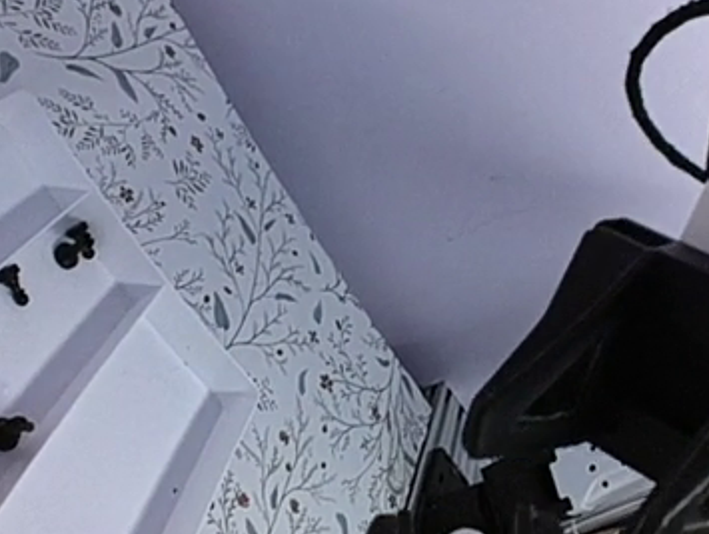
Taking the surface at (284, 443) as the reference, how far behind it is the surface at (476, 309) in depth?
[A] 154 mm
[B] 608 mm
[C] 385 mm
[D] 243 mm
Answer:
[D]
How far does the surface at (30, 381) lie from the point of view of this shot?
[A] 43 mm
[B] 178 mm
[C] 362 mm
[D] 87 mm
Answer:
[C]
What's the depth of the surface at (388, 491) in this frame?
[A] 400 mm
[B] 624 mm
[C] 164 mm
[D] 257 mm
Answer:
[B]
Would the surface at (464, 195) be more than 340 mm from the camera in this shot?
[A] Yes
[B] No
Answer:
[A]
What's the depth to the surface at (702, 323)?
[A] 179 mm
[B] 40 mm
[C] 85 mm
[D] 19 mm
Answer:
[A]
